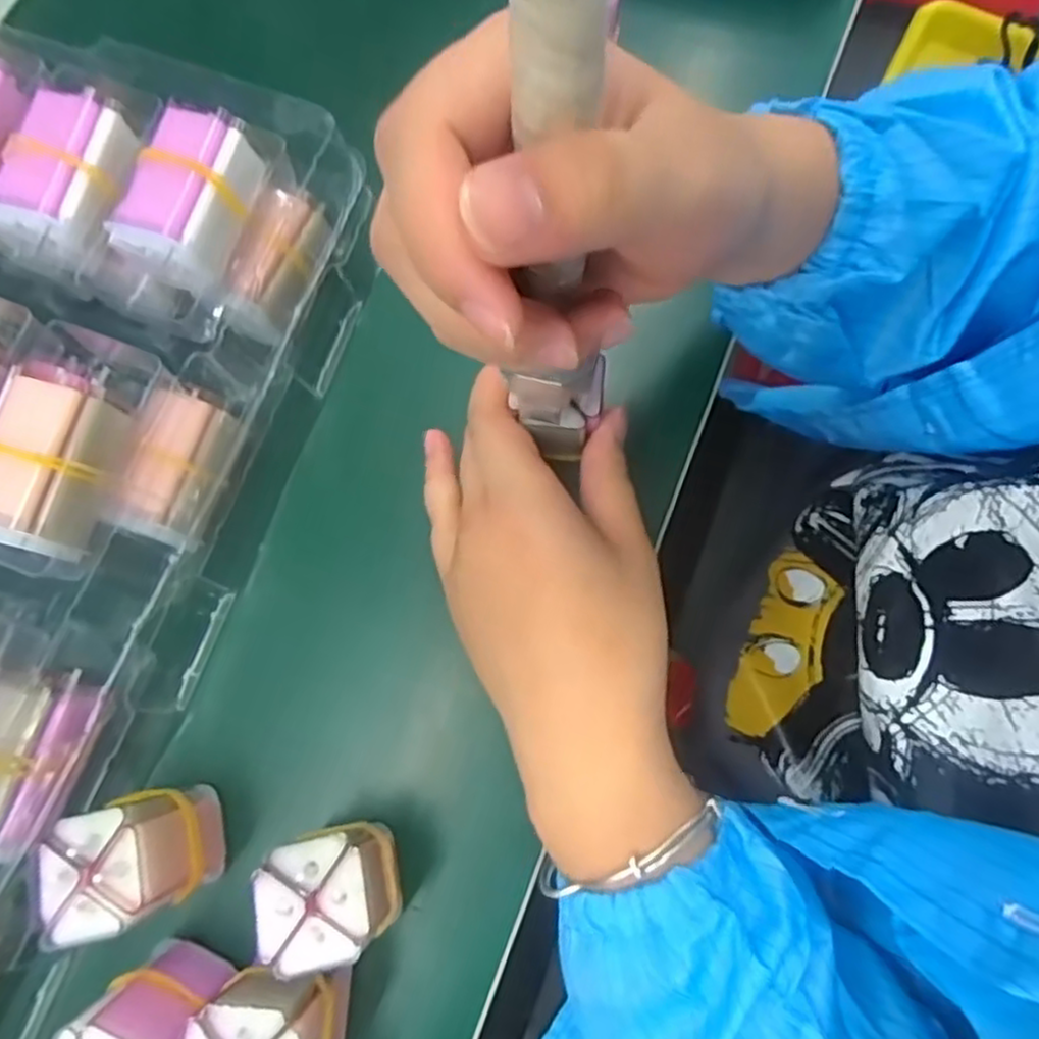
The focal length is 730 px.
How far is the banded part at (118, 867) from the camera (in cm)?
24.0
